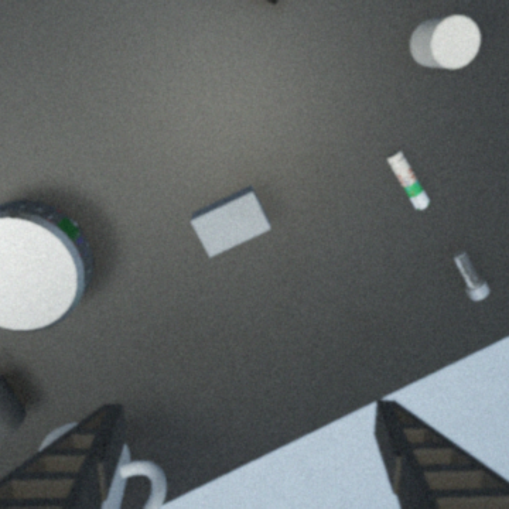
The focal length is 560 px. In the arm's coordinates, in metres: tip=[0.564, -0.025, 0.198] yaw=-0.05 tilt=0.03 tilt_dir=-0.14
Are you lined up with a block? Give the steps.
Block: at (231, 221)
Going straight down, the gripper lands at: (239, 225)
Offset right in the picture ≈ -0.005 m
Offset up in the picture ≈ 0.004 m
Picture right, in the arm's axes = (cos(yaw), sin(yaw)) = (cos(-0.05), sin(-0.05)) = (0.999, -0.050)
Picture up, in the arm's axes = (-sin(yaw), cos(yaw)) = (0.050, 0.999)
Move = offset right × picture right + offset up × picture up = -0.005 × (0.999, -0.050) + 0.004 × (0.050, 0.999) = (-0.005, 0.004) m
Target = tip + move = (0.564, -0.025) + (-0.005, 0.004) = (0.559, -0.021) m
Distance to move = √((-0.005)² + 0.004²) = 0.006 m
Lined up (within 0.02 m)? 0.006 < 0.02, so yes
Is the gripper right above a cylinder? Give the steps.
Cylinder: at (446, 41)
Going straight down, the gripper lands at: (239, 225)
Offset right in the picture ≈ 0.120 m
Offset up in the picture ≈ 0.116 m
Picture right, in the arm's axes = (cos(yaw), sin(yaw)) = (cos(-0.05), sin(-0.05)) = (0.999, -0.050)
Picture up, in the arm's axes = (-sin(yaw), cos(yaw)) = (0.050, 0.999)
Move = offset right × picture right + offset up × picture up = 0.120 × (0.999, -0.050) + 0.116 × (0.050, 0.999) = (0.126, 0.110) m
Target = tip + move = (0.564, -0.025) + (0.126, 0.110) = (0.690, 0.085) m
Distance to move = √(0.126² + 0.110²) = 0.167 m
Lined up (within 0.02 m)? 0.167 ≥ 0.02, so no
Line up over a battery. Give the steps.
Battery: at (407, 180)
Going straight down, the gripper lands at: (239, 225)
Offset right in the picture ≈ 0.116 m
Offset up in the picture ≈ 0.028 m
Picture right, in the arm's axes = (cos(yaw), sin(yaw)) = (cos(-0.05), sin(-0.05)) = (0.999, -0.050)
Picture up, in the arm's axes = (-sin(yaw), cos(yaw)) = (0.050, 0.999)
Move = offset right × picture right + offset up × picture up = 0.116 × (0.999, -0.050) + 0.028 × (0.050, 0.999) = (0.117, 0.022) m
Target = tip + move = (0.564, -0.025) + (0.117, 0.022) = (0.681, -0.003) m
Distance to move = √(0.117² + 0.022²) = 0.119 m
Lined up before moving (within 0.02 m)? 0.119 ≥ 0.02, so no
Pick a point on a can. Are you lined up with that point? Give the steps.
Can: at (21, 266)
Going straight down, the gripper lands at: (239, 225)
Offset right in the picture ≈ -0.140 m
Offset up in the picture ≈ -0.021 m
Picture right, in the arm's axes = (cos(yaw), sin(yaw)) = (cos(-0.05), sin(-0.05)) = (0.999, -0.050)
Picture up, in the arm's axes = (-sin(yaw), cos(yaw)) = (0.050, 0.999)
Move = offset right × picture right + offset up × picture up = -0.140 × (0.999, -0.050) + (-0.021) × (0.050, 0.999) = (-0.141, -0.014) m
Target = tip + move = (0.564, -0.025) + (-0.141, -0.014) = (0.423, -0.039) m
Distance to move = √((-0.141)² + (-0.014)²) = 0.142 m
Lined up (within 0.02 m)? 0.142 ≥ 0.02, so no
